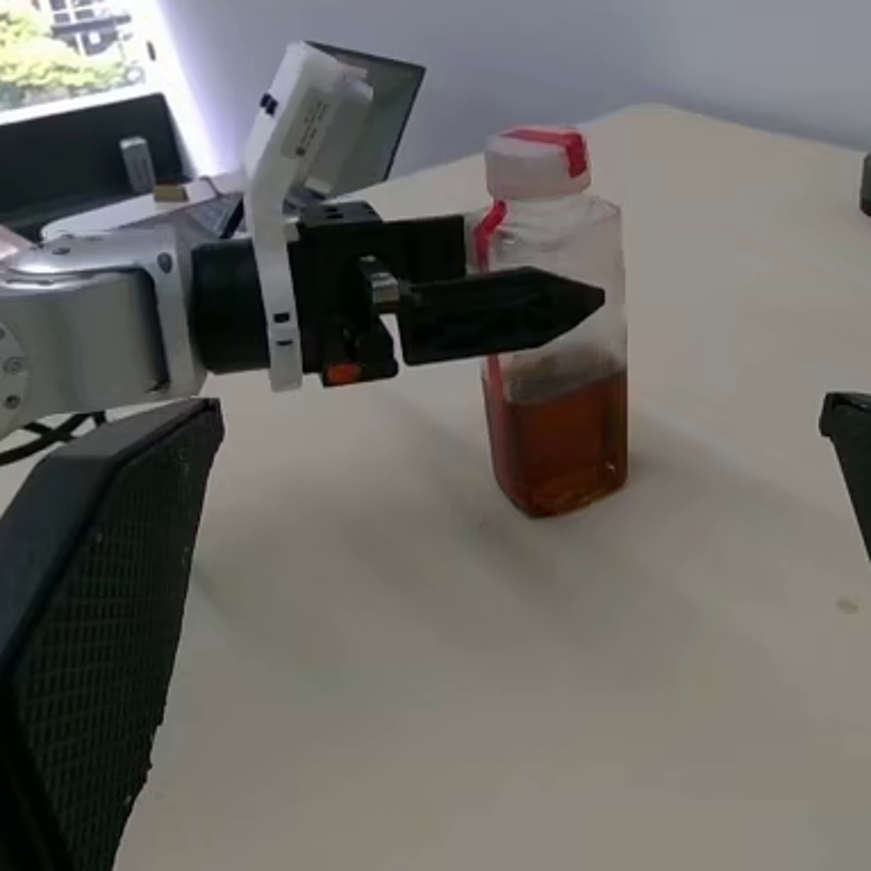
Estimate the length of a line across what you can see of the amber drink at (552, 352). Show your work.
Physical size: about 15.6 cm
Opposite edges: (540, 129), (561, 513)
Size in the image = sqrt((561 - 540)^2 + (513 - 129)^2) = 385 px
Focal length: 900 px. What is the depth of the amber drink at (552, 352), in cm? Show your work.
Distance = focal length * physical size / size in the image = 900 * 15.6 / 385 = 36.5 cm
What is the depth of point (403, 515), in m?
0.382
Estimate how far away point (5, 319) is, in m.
0.280
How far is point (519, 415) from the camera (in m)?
0.354
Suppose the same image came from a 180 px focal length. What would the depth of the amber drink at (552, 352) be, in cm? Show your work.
Distance = focal length * physical size / size in the image = 180 * 15.6 / 385 = 7.3 cm
